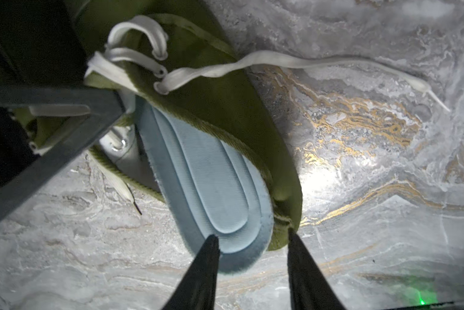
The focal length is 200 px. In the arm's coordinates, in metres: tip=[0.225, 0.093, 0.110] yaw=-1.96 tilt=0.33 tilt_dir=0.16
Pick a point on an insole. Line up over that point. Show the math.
Insole: at (212, 185)
Where the gripper would land: (274, 166)
Gap right in the picture ≈ -0.042 m
Gap up in the picture ≈ 0.002 m
Picture right, in the arm's axes = (cos(yaw), sin(yaw)) = (cos(-1.96), sin(-1.96)) = (-0.379, -0.925)
Picture up, in the arm's axes = (-sin(yaw), cos(yaw)) = (0.925, -0.379)
Move = gap right × picture right + gap up × picture up = -0.042 × (-0.379, -0.925) + 0.002 × (0.925, -0.379) = (0.018, 0.038) m
New position = tip + move = (0.225, 0.093) + (0.018, 0.038) = (0.243, 0.131) m
Distance to move = √(0.018² + 0.038²) = 0.042 m
Lined up before the move (within 0.02 m)? 0.042 ≥ 0.02, so no
